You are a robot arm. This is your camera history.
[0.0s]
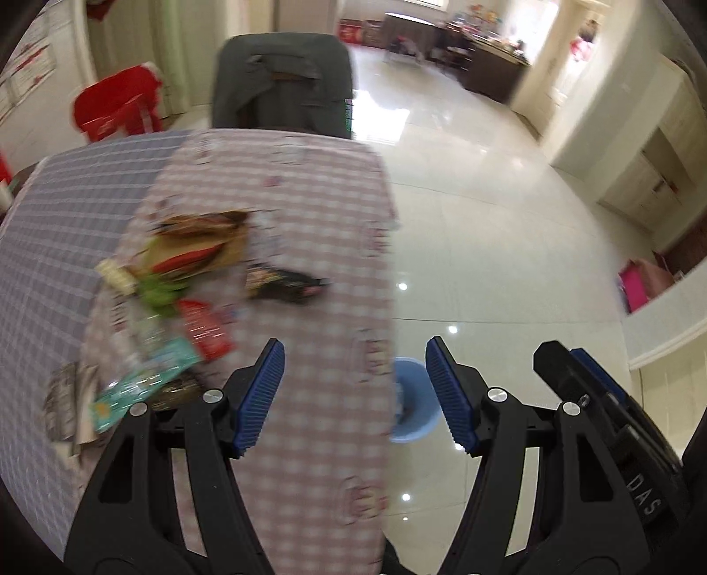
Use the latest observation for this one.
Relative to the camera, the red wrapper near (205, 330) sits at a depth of 0.24 m.
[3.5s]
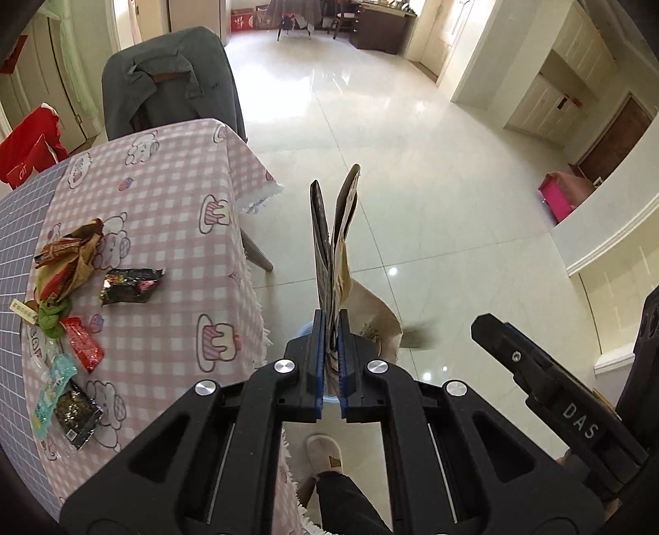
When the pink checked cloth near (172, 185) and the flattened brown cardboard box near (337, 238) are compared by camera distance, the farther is the pink checked cloth.
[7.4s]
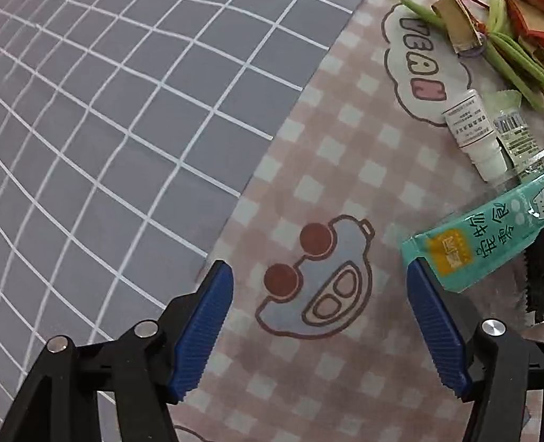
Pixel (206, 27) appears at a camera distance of 0.17 m.
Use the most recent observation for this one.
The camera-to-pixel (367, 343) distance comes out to 0.14 m.
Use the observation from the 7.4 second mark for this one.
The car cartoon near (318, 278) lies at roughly 0.15 m from the camera.
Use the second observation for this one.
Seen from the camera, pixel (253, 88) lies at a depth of 1.69 m.
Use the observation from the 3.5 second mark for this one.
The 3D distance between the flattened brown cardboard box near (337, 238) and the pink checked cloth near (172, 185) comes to 0.27 m.
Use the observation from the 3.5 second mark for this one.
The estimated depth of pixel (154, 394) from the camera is 0.17 m.
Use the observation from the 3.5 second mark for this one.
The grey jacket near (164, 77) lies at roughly 0.60 m from the camera.
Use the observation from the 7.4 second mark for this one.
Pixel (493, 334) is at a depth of 0.07 m.
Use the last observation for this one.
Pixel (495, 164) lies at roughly 0.15 m from the camera.
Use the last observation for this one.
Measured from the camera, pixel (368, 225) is 0.15 m away.
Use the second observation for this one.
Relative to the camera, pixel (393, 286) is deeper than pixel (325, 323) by 0.94 m.
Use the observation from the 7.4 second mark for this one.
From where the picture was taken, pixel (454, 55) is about 0.16 m away.
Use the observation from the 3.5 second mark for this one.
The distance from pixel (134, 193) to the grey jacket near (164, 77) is 0.74 m.
